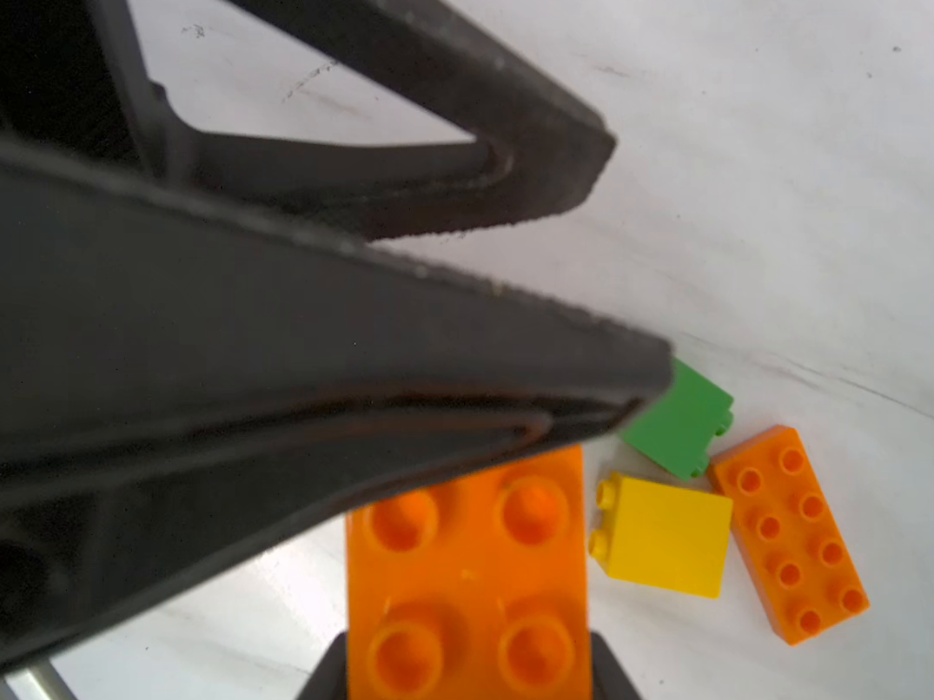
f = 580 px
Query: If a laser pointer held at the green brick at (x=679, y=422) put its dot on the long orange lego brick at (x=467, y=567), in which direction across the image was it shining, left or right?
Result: Left
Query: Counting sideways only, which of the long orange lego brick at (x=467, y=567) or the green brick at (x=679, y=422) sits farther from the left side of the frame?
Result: The green brick
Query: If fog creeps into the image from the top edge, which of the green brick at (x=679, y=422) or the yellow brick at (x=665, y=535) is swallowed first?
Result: The green brick
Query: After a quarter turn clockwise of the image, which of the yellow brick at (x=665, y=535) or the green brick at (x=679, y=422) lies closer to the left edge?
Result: The yellow brick
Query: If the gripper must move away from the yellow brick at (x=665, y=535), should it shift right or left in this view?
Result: Left
